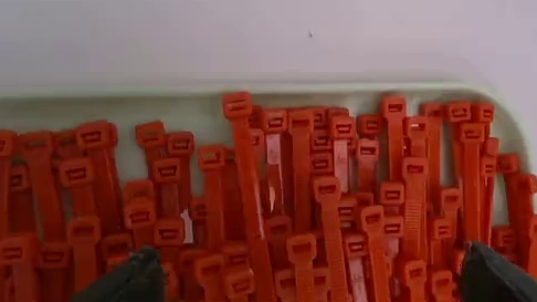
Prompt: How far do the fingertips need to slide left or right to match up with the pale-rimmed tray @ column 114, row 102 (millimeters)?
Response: Just about 66 mm to the left.

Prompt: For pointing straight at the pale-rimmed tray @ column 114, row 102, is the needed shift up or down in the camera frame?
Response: It has to go up to point at the pale-rimmed tray @ column 114, row 102.

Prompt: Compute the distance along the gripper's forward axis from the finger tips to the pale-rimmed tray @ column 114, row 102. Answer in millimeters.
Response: About 60 mm along the axis.

